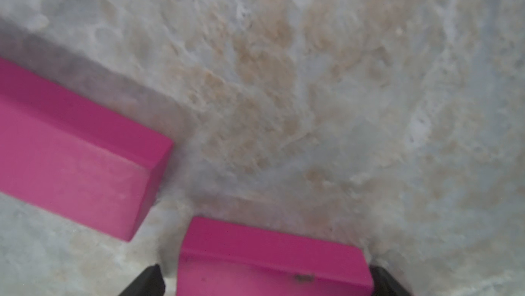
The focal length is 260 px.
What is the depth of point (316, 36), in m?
0.068
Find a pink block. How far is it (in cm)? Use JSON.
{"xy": [9, 131], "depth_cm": 6.5}
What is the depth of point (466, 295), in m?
0.106
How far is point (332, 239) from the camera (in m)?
0.096
